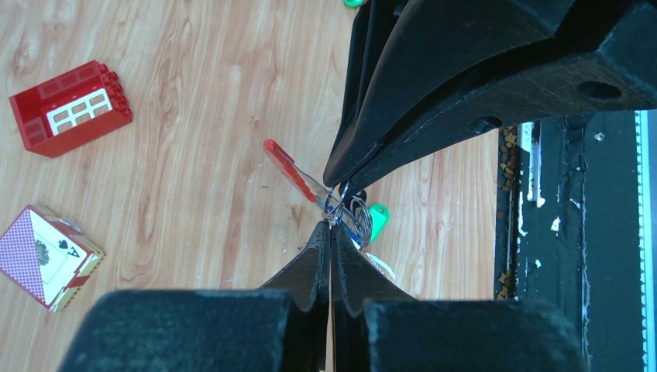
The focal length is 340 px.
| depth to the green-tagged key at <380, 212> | 33.6 centimetres |
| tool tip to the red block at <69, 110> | 38.9 centimetres |
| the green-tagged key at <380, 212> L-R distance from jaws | right by 4.6 centimetres |
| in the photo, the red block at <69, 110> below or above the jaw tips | above |
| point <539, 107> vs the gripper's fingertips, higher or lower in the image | higher |
